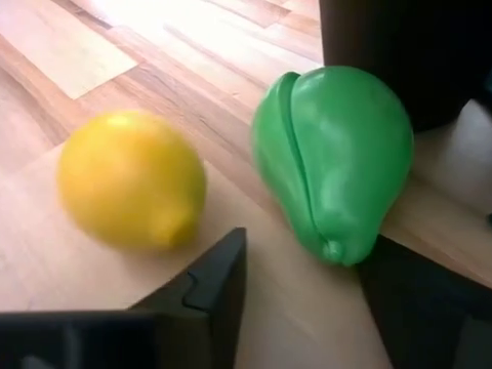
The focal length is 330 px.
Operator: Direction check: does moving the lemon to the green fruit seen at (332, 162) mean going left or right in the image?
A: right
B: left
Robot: A
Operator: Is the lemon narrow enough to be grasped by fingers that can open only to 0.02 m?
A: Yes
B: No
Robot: B
